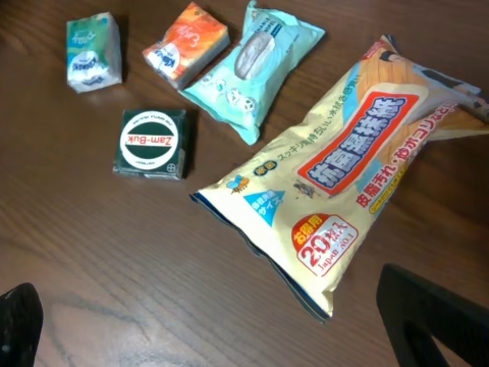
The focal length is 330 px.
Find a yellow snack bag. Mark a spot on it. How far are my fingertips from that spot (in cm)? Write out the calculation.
Where the fingertips would meet: pixel (197, 303), depth ≈ 9.5 cm
Yellow snack bag: pixel (302, 199), depth ≈ 22.8 cm
Ahead = object depth - fingertip depth = 22.8 - 9.5 = 13.3 cm
Right of the fingertips ≈ 7.2 cm
Down from the fingertips ≈ -2.3 cm
Straight-line distance = √(ahead² + right² + down²) = √(13.3² + 7.2² + (-2.3)²) = 15.3 cm
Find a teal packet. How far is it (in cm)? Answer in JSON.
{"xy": [234, 92], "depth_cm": 28.5}
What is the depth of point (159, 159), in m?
0.296
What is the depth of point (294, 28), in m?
0.286
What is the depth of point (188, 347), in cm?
27.9
